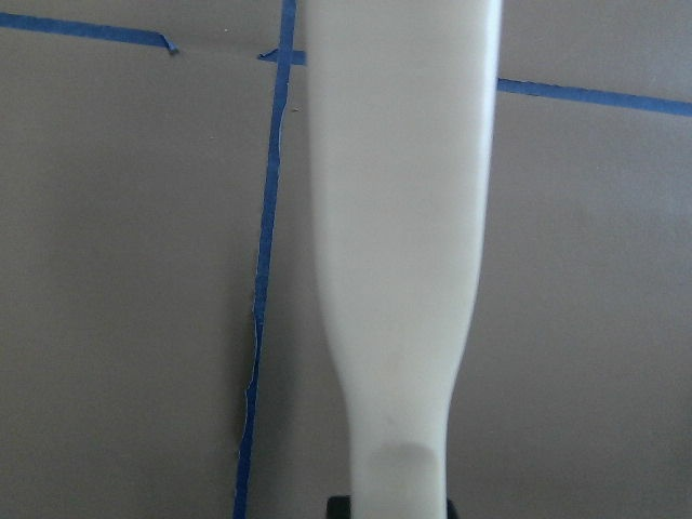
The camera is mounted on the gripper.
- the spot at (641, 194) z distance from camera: 15.7 in.
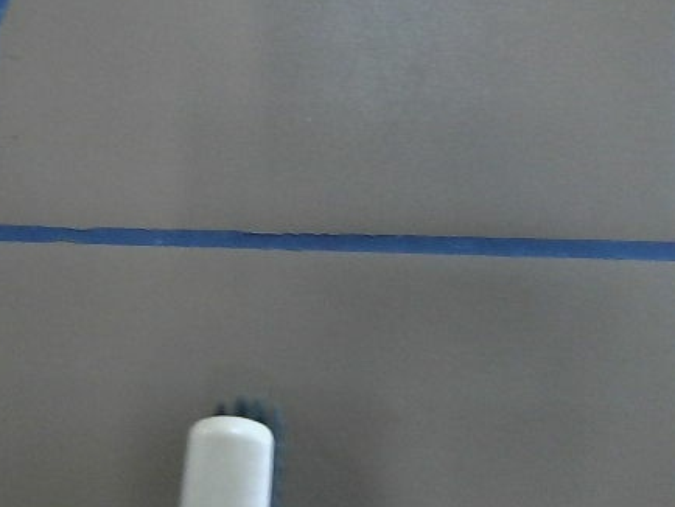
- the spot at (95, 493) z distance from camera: 15.1 in.
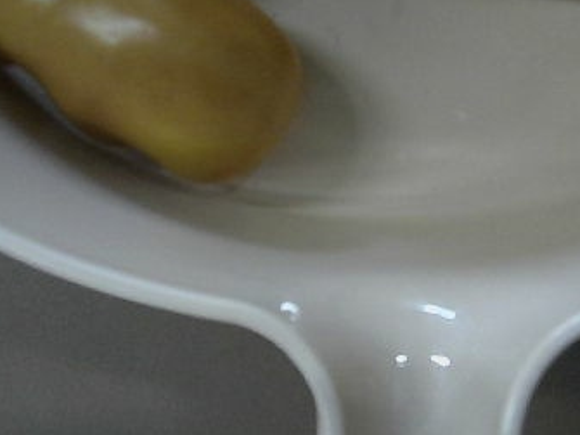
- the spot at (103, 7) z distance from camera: 5.6 in.
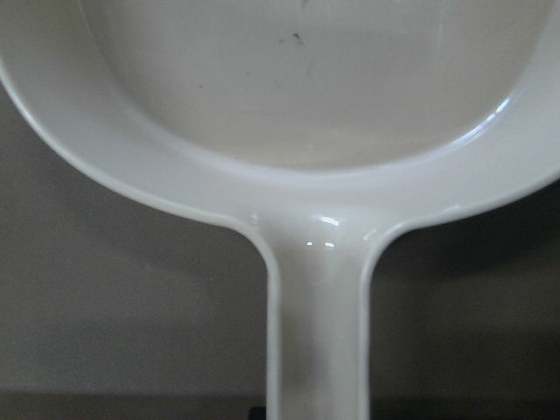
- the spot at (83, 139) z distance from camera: 5.9 in.
